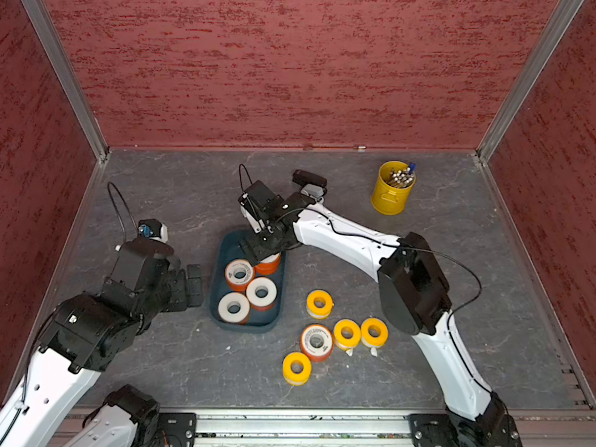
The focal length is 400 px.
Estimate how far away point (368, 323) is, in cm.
87.7
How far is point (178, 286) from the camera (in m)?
0.632
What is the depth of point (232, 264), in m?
0.961
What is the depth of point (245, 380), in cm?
82.2
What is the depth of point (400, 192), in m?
1.013
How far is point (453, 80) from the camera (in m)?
1.075
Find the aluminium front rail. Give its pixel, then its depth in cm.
(220, 436), 76.8 cm
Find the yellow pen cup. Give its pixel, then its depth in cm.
(396, 178), 94.3 cm
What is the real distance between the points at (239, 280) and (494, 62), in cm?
85.1
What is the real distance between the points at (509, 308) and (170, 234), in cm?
83.6
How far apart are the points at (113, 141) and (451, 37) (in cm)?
99.6
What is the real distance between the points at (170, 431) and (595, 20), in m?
1.198
